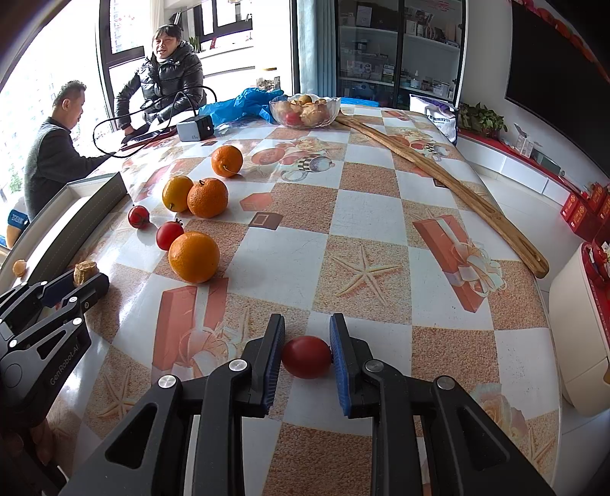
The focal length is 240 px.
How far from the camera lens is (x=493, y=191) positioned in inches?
49.41

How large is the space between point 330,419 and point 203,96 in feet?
5.529

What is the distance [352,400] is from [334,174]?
22.4 cm

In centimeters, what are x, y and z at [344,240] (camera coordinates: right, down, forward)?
(2.8, -1.5, 17.3)

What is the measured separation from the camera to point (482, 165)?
1.360 meters

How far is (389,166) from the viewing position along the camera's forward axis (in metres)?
0.255

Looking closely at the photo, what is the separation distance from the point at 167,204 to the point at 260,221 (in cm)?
9.4

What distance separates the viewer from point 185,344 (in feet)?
0.394

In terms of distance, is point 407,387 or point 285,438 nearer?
point 407,387

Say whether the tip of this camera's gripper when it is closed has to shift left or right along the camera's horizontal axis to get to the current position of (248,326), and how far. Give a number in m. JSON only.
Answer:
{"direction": "left", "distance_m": 0.035}

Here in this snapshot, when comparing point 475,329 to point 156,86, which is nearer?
point 475,329

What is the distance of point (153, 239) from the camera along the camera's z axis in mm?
181

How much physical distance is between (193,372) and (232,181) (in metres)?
0.196

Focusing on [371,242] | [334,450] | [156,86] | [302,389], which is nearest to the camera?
[334,450]

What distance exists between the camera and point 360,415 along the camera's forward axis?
63 millimetres

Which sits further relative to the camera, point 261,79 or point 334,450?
point 261,79

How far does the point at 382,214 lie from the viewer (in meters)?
0.193

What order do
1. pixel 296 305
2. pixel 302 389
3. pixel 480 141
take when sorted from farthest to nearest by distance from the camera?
pixel 480 141 → pixel 296 305 → pixel 302 389

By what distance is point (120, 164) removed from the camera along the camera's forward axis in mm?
337

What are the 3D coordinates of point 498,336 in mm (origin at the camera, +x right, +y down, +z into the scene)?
(127, 50, 112)

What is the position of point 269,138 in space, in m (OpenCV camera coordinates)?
(-0.058, -0.186, 0.321)

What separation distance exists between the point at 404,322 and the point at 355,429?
68 millimetres

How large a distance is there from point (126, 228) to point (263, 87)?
1.281 metres

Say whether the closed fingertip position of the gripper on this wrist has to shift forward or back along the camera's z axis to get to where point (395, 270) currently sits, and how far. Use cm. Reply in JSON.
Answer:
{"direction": "forward", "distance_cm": 2.5}

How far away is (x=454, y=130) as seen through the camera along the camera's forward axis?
45.07 inches

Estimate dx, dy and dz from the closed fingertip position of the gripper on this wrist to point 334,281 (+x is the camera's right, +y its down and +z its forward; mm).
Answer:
(16, -24, 20)

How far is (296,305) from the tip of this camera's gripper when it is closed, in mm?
16
